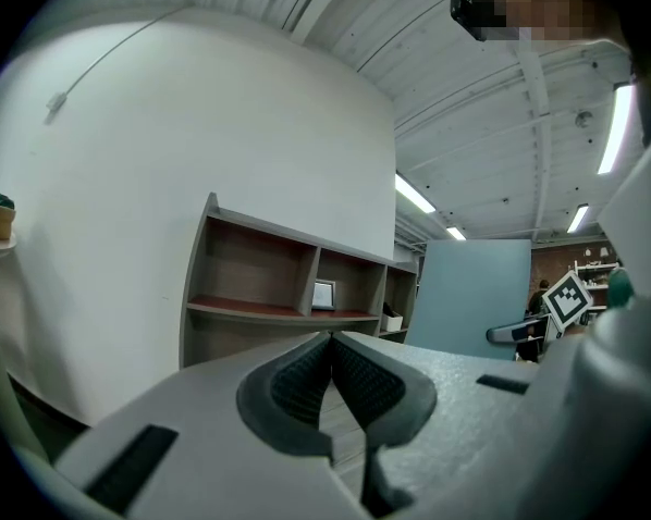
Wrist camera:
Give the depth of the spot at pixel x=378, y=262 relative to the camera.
Around 603mm.

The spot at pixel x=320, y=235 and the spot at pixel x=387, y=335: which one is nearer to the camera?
Closer: the spot at pixel x=320, y=235

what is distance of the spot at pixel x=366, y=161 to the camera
Approximately 795mm.

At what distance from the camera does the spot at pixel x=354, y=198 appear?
Its depth is about 732mm.

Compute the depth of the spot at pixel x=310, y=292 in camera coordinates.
Looks like 456mm.

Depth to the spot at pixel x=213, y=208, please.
Estimated at 362mm.

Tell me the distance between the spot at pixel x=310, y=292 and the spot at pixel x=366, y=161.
760mm or so.

